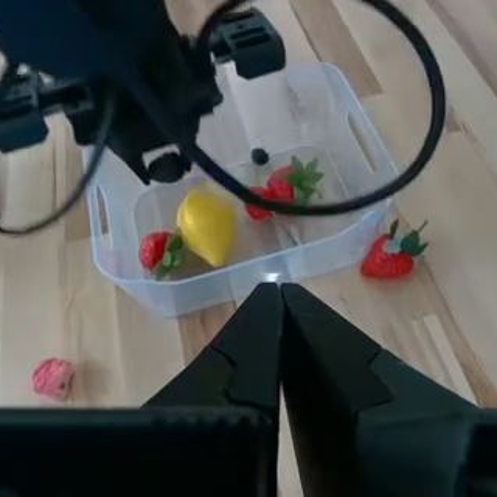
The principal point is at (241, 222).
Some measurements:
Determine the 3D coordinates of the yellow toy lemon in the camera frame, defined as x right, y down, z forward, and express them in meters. (-0.027, -0.004, 0.360)
